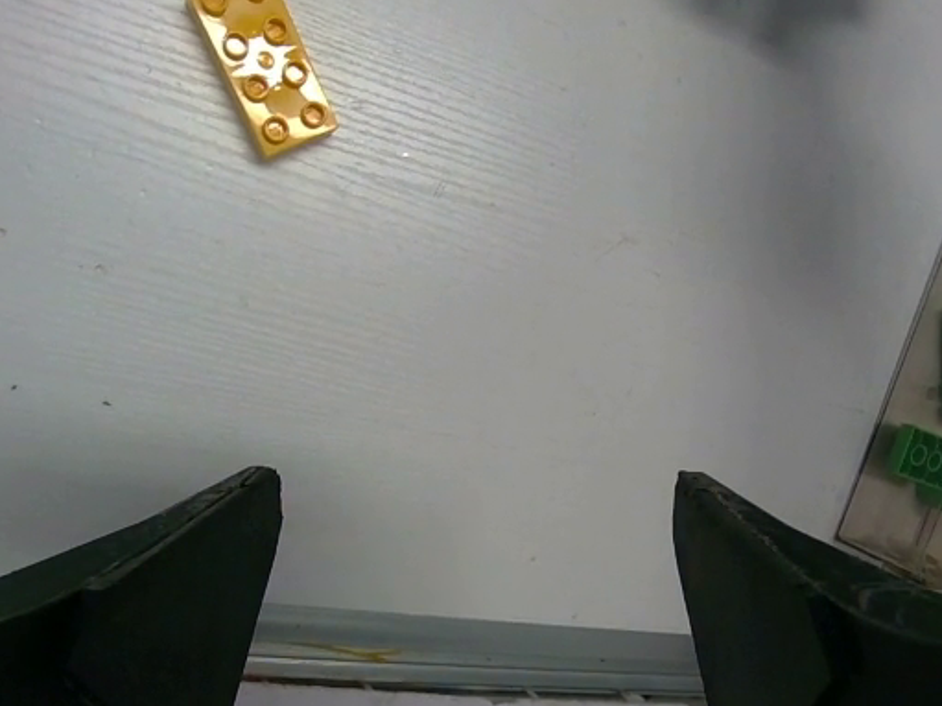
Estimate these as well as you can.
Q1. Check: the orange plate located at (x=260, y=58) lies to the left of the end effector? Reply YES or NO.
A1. YES.

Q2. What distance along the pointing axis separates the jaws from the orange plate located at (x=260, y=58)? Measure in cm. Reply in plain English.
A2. Looks like 19.0 centimetres.

